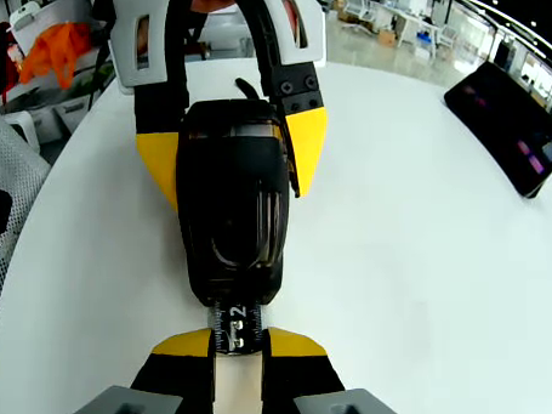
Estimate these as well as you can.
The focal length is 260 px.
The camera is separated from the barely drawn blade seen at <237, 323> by 11.4 cm.
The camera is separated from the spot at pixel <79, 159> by 20.4 cm.
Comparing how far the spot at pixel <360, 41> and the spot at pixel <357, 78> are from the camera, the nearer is the spot at pixel <357, 78>.
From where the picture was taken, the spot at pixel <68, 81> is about 62.6 cm away.
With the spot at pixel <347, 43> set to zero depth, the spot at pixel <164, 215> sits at -254.5 cm.
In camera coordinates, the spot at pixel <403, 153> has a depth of 23.9 cm.
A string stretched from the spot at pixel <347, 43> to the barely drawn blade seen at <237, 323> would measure 350.4 cm.
